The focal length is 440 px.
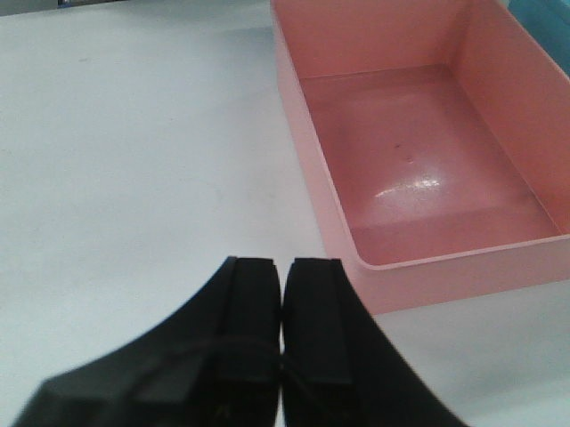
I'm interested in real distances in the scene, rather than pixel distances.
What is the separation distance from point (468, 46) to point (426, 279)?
318mm

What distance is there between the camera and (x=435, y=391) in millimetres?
316

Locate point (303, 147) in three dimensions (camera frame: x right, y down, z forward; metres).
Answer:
(0.026, -0.042, 0.390)

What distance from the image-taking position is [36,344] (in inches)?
12.58

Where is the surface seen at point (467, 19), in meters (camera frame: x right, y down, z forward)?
(0.209, -0.190, 0.479)

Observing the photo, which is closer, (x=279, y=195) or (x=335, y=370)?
(x=335, y=370)

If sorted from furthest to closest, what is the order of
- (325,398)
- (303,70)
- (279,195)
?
1. (303,70)
2. (279,195)
3. (325,398)

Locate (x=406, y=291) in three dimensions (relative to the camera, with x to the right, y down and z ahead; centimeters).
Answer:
(9.1, 6.7, 30.4)

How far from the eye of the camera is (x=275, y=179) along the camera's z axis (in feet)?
1.401

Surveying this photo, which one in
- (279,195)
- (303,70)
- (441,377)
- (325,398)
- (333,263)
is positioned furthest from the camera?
(303,70)

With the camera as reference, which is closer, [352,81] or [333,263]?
[333,263]

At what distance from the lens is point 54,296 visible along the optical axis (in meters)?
0.343

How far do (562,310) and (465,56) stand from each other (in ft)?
0.942

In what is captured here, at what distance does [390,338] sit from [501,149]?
243 millimetres

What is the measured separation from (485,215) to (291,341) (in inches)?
14.85

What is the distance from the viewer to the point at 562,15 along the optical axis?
18.08 inches

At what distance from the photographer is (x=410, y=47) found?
1.671ft

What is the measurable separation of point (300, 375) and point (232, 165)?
0.371 meters

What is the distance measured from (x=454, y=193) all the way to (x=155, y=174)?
28.6cm

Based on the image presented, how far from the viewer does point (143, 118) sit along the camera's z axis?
463mm

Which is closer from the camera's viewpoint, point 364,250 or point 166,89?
point 364,250

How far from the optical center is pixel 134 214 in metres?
0.393

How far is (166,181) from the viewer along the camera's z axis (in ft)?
1.364
